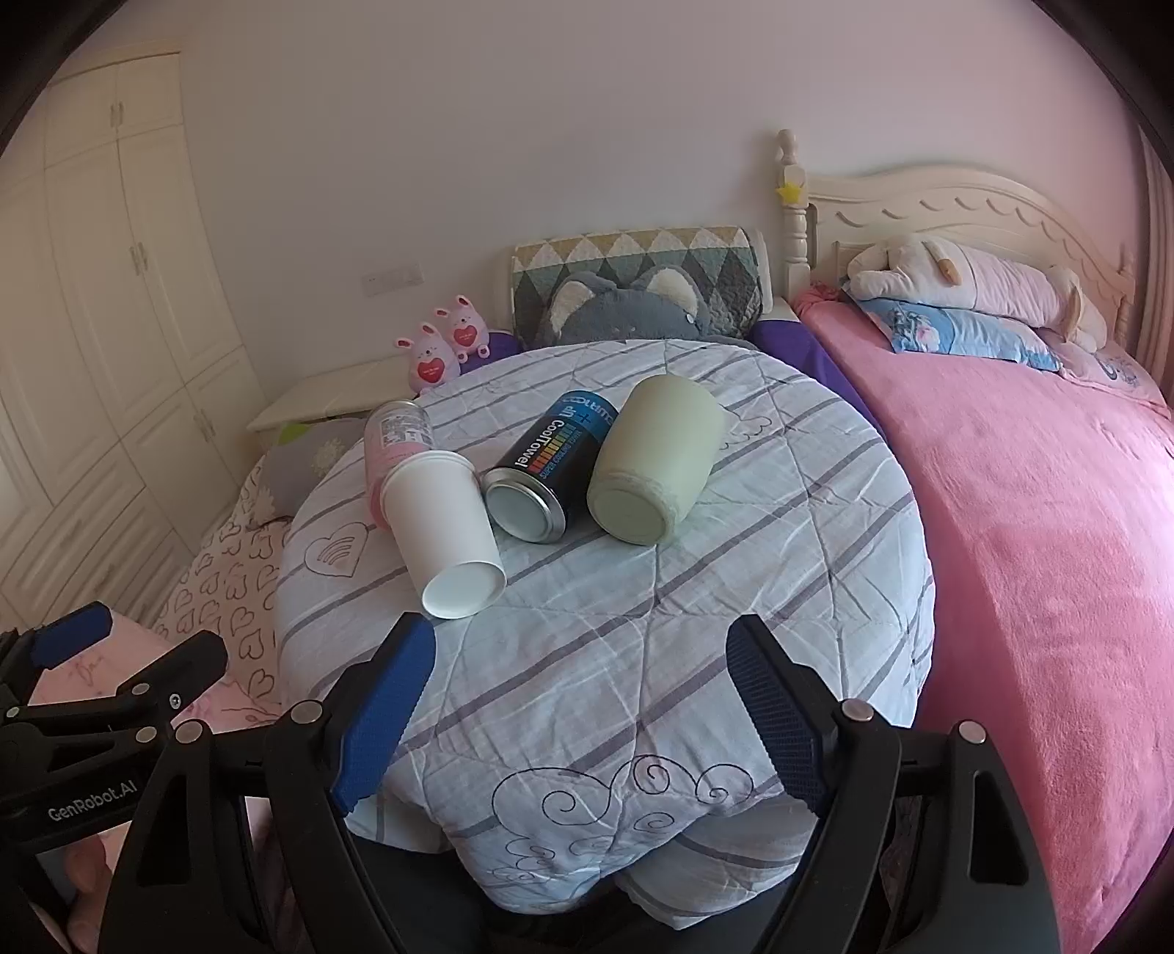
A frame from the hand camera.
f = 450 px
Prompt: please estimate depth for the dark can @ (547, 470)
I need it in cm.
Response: Approximately 28.1 centimeters

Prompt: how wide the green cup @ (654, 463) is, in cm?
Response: Approximately 7.1 centimeters

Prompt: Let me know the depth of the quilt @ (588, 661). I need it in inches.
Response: Approximately 9.0 inches

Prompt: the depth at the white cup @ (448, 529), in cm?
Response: Approximately 25.4 centimeters

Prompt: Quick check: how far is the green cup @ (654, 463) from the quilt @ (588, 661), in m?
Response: Approximately 0.120 meters

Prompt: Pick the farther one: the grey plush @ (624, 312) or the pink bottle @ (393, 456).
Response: The grey plush

